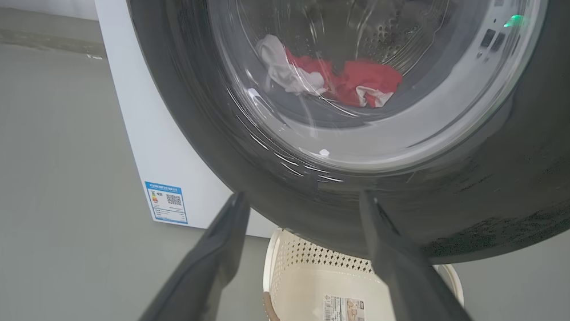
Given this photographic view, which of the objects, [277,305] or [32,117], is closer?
[277,305]

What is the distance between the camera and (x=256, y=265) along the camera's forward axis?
57.6 cm

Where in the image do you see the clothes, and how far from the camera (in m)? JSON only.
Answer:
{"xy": [361, 79], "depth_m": 0.439}

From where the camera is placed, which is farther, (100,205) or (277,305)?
(100,205)

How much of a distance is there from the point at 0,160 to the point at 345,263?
916mm

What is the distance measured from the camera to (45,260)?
0.542m

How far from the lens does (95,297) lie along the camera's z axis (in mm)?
498

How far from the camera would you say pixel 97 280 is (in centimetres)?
52.2

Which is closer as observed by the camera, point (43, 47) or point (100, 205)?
point (100, 205)

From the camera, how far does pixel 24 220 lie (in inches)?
23.90

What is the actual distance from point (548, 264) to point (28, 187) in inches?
52.39

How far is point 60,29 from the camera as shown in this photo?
1.182 m

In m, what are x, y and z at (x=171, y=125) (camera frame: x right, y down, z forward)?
(-0.180, -0.054, 0.457)

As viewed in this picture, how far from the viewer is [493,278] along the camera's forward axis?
60.5 centimetres

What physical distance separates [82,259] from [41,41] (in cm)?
108.1

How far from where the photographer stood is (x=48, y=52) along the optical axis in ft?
4.150

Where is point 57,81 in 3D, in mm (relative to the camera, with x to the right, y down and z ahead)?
(-852, -295, 1086)

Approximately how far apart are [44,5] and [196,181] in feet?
4.425
